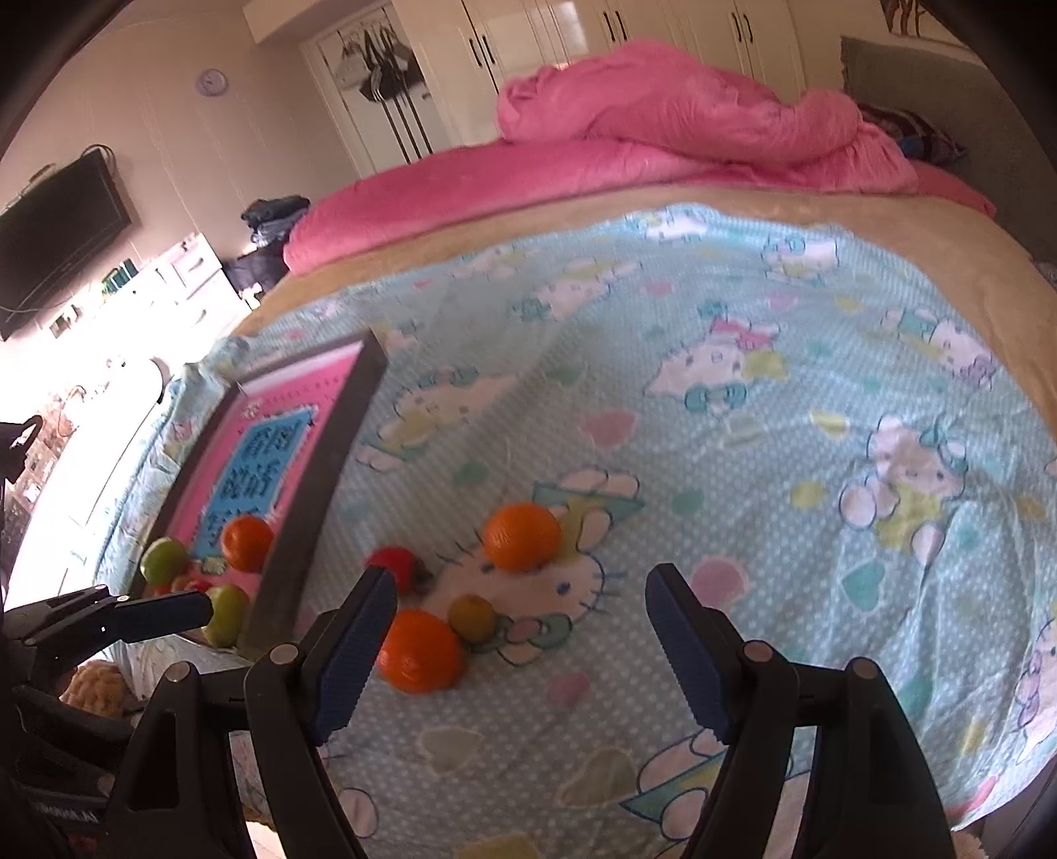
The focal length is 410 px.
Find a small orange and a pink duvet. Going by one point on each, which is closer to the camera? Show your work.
Small orange: pixel (522, 535), depth ≈ 19.0 cm
Pink duvet: pixel (596, 150), depth ≈ 55.3 cm
Compare the depths: 19.0 < 55.3
Closer: small orange
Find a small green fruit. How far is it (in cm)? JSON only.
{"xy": [222, 630], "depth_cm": 17.6}
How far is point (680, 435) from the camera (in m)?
0.226
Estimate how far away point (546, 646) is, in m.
0.175
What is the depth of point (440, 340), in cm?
36.7
